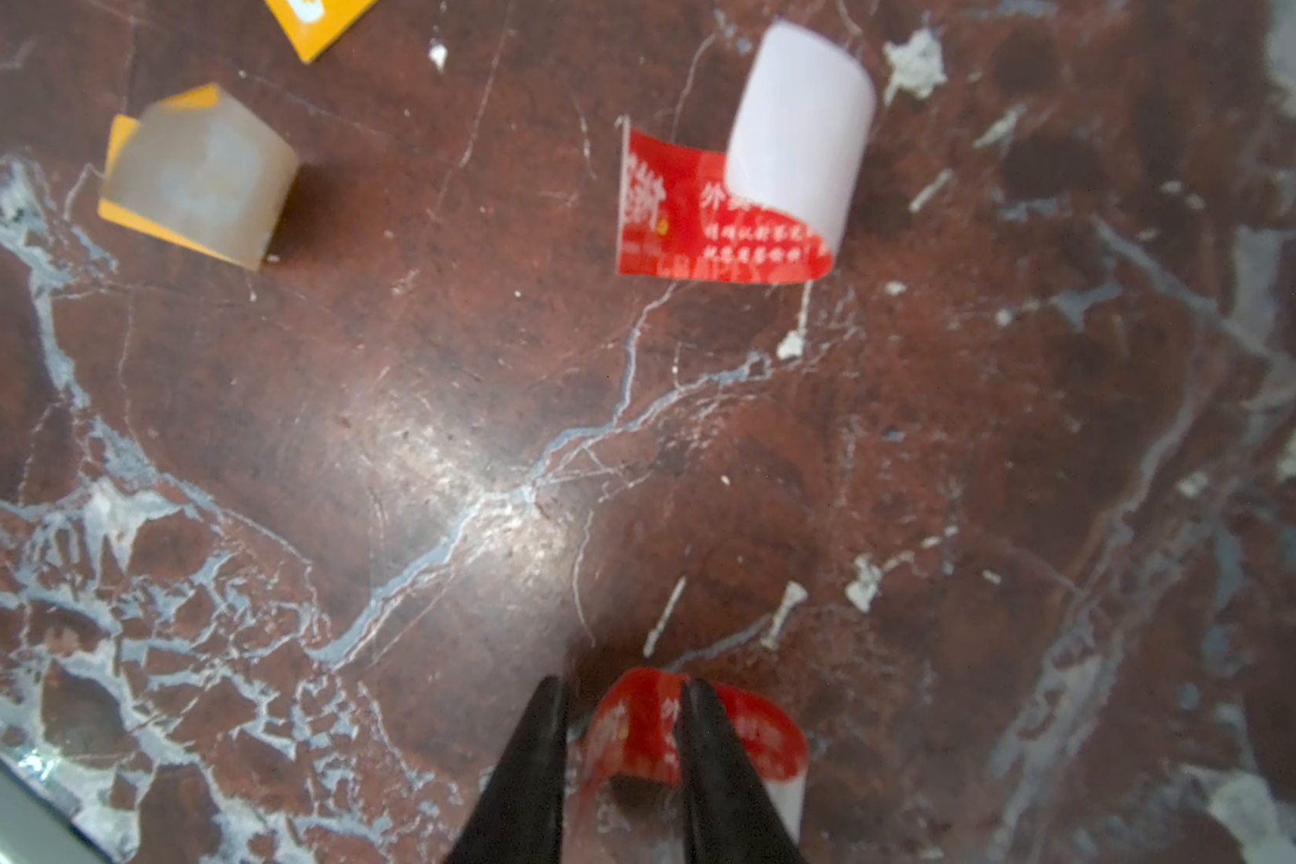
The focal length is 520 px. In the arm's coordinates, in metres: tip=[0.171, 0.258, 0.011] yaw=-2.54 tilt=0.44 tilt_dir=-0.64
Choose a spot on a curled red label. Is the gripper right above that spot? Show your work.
Curled red label: at (760, 729)
Going straight down, the gripper lands at: (625, 695)
Gap right in the picture ≈ 0.024 m
Gap up in the picture ≈ -0.004 m
Picture right, in the arm's axes = (cos(yaw), sin(yaw)) = (cos(-2.54), sin(-2.54)) = (-0.824, -0.566)
Picture up, in the arm's axes = (-sin(yaw), cos(yaw)) = (0.566, -0.824)
Move = gap right × picture right + gap up × picture up = 0.024 × (-0.824, -0.566) + (-0.004) × (0.566, -0.824) = (-0.022, -0.010) m
Goal = tip + move = (0.171, 0.258) + (-0.022, -0.010) = (0.149, 0.248) m
Length of the move = √((-0.022)² + (-0.010)²) = 0.024 m
Lined up (within 0.02 m)? 0.024 ≥ 0.02, so no
